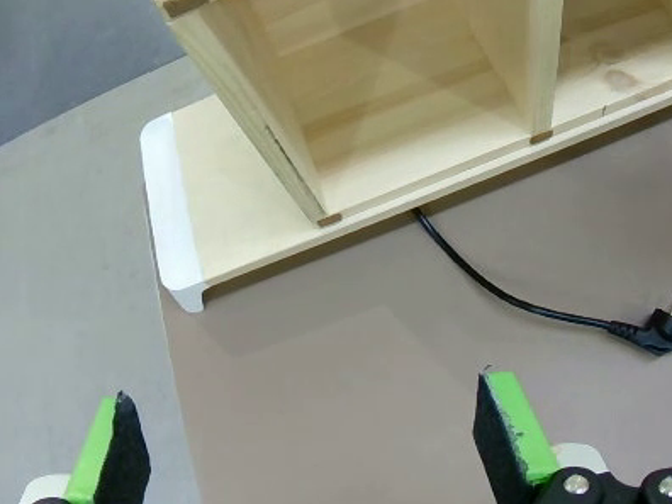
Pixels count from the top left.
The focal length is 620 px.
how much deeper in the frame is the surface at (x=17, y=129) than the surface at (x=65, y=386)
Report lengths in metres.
0.42
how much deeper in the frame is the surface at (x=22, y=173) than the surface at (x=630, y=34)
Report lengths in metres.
1.43
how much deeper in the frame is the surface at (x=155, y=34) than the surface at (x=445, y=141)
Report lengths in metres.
1.47
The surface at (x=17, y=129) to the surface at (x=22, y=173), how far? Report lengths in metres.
0.21
